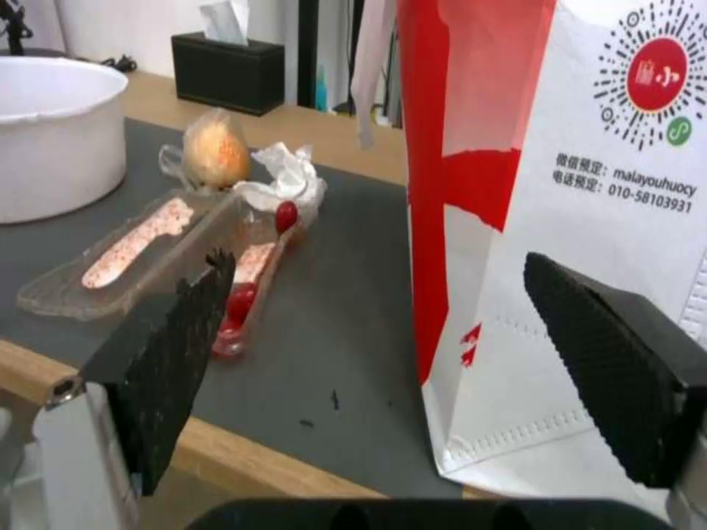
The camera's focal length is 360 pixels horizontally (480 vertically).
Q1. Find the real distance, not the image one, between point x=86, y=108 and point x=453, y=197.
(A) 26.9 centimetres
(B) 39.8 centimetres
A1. (B)

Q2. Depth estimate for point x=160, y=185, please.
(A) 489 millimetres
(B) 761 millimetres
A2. (A)

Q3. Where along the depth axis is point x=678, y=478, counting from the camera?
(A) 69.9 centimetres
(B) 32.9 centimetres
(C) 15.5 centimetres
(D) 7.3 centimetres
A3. (D)

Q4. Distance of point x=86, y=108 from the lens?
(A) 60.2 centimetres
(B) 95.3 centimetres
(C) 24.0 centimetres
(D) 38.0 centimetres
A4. (D)

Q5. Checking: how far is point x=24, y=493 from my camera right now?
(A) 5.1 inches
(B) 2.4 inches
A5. (B)

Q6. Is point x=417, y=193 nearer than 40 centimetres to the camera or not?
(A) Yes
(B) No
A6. (A)

